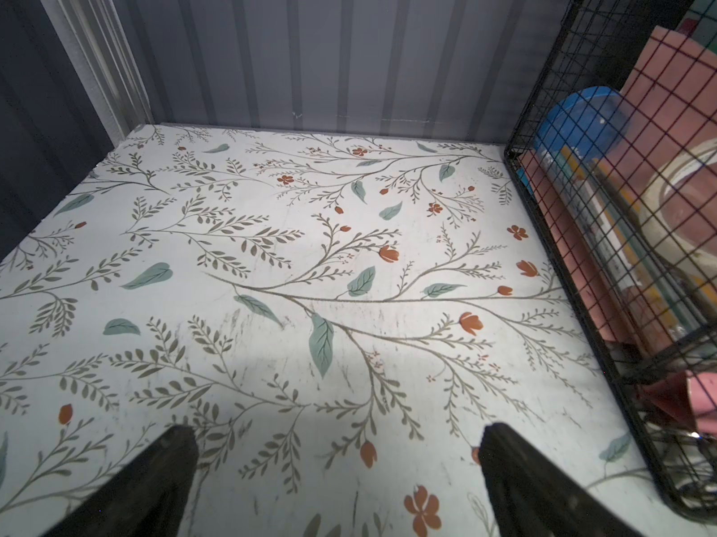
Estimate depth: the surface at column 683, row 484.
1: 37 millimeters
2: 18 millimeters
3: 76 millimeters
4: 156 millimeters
4

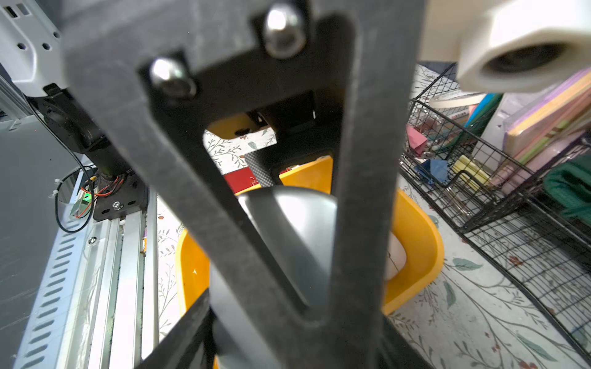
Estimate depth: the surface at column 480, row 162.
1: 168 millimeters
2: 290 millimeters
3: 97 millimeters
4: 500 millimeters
2

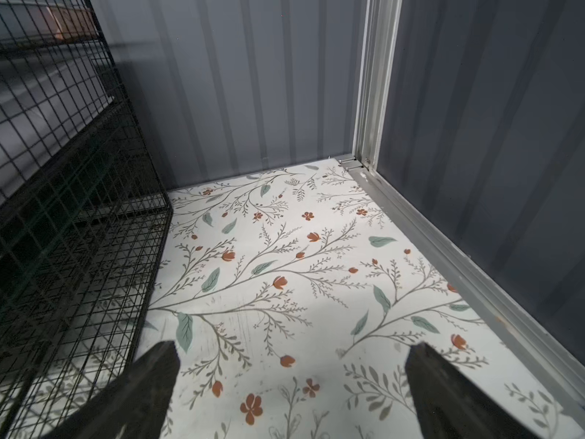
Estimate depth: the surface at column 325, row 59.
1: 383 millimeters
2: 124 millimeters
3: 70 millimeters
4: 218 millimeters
1

